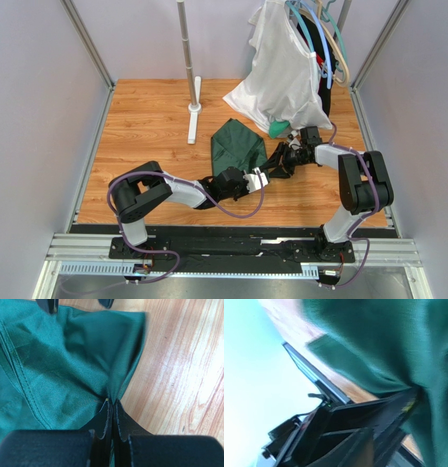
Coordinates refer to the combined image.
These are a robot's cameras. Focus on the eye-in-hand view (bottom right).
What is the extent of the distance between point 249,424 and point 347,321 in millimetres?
747

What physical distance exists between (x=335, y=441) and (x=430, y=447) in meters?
0.082

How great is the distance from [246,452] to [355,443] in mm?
838

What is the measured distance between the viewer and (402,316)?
16.3 centimetres

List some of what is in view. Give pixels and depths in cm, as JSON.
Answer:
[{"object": "napkin", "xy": [402, 299], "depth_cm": 15.5}]

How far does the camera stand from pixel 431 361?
15.0cm

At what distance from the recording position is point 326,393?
0.661 m

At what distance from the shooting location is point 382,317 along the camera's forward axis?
174 mm

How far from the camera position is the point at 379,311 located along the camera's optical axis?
17.3cm

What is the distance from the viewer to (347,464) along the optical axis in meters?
0.100

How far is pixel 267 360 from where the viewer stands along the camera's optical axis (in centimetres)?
84.3

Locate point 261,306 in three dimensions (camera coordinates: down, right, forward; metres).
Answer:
(-0.164, -0.151, 0.796)

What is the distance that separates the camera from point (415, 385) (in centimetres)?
20.6

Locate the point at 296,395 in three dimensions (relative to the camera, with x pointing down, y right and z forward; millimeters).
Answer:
(32, -93, 902)

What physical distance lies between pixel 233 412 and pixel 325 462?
2.604 feet
